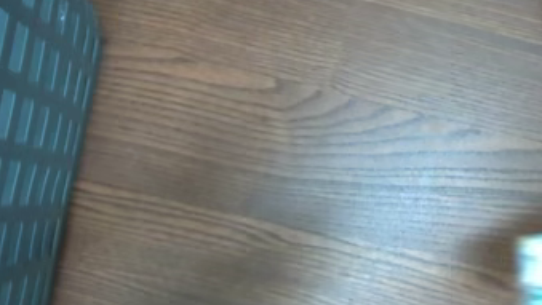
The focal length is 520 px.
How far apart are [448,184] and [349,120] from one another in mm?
104

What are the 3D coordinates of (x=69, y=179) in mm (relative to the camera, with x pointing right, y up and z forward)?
(-153, -22, 428)

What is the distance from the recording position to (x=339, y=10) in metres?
0.466

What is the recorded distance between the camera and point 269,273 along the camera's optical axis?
0.443 meters

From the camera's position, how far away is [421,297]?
43.3 centimetres

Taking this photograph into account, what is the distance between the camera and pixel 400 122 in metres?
0.451

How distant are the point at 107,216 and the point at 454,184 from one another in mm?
298

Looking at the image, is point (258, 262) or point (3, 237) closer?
point (3, 237)

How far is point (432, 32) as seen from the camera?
0.458 meters

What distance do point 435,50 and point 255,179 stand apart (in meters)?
0.198

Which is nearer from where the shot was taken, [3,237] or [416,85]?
[3,237]

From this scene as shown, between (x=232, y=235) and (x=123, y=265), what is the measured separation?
9.3 cm

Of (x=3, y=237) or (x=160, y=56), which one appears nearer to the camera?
(x=3, y=237)

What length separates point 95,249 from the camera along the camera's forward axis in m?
0.454

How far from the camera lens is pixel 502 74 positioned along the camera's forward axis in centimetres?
45.0

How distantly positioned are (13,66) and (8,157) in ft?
0.167

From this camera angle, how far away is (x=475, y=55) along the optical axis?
1.489 feet

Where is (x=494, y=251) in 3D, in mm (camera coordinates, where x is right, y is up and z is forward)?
(198, -88, 433)

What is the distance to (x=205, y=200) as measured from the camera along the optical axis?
0.453m

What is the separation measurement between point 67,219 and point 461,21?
0.382 m

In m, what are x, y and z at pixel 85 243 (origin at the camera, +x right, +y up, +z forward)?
(-0.151, -0.076, 0.455)
